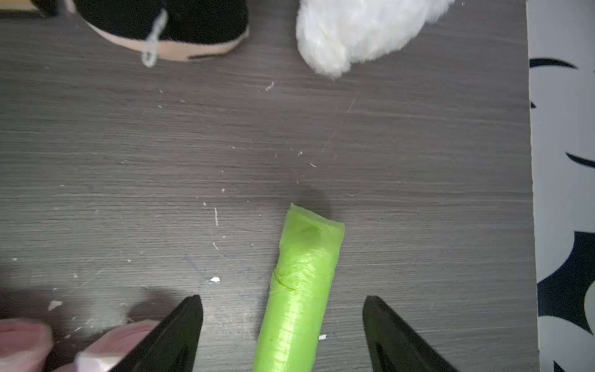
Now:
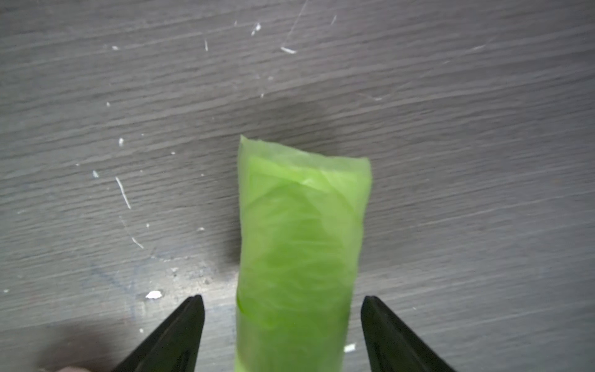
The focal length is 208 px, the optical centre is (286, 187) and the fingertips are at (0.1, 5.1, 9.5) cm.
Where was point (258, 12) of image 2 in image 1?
[302, 146]
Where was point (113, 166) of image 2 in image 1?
[215, 201]
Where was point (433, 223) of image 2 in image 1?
[375, 265]
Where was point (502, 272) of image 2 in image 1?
[411, 301]
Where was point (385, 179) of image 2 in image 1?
[351, 236]
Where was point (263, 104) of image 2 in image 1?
[297, 186]
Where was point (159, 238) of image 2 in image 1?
[228, 245]
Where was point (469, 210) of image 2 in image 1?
[393, 261]
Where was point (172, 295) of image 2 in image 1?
[225, 282]
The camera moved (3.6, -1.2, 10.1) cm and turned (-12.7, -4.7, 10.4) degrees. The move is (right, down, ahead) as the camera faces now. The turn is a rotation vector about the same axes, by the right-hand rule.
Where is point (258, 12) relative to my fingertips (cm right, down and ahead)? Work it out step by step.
Same point in image 1: (302, 146)
Lens distortion: small, but non-square pixels can throw off triangulation
Estimated depth ≈ 9.9 cm
Right of the camera ≈ -1.3 cm
Down from the camera ≈ -7.8 cm
From the fingertips = (right, down, depth) − fingertips = (-1.3, -7.8, 9.9) − (0.1, 5.1, 9.5) = (-1.4, -12.9, 0.4) cm
Would closing now pinch that exact spot? no
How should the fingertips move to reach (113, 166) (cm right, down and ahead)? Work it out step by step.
Same point in image 1: (215, 201)
Lens distortion: small
Corrected for the turn = (215, 201) rotated by (12.7, 4.7, -10.4) degrees = (233, 166)
Parallax in x = 233 − 113 = 120 px
Pixels from centre = 233 − 286 = -53 px
Depth = (focal length × move right − pixels from centre × move ahead) / parallax = (208 × 3.6 − (-53) × 10.1) / 120 = (748.8 − (-535.3)) / 120 = 1284.1 / 120 = 10.7 cm
Right of the camera = (x − centre x) × depth / focal length = (113 − 286) × 10.7 / 208 = -8.9 cm
Down from the camera = (y − centre y) × depth / focal length = (166 − 187) × 10.7 / 208 = -1.1 cm
From the fingertips = (right, down, depth) − fingertips = (-8.9, -1.1, 10.7) − (0.1, 5.1, 9.5) = (-9.0, -6.2, 1.2) cm
Would closing now pinch that exact spot? no
